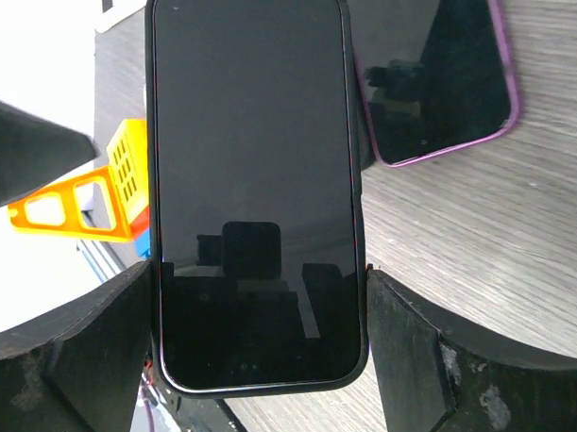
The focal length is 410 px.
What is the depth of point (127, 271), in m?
0.131
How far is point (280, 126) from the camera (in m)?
0.139
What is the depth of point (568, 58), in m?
0.159
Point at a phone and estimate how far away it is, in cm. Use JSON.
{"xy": [253, 141], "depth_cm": 13.9}
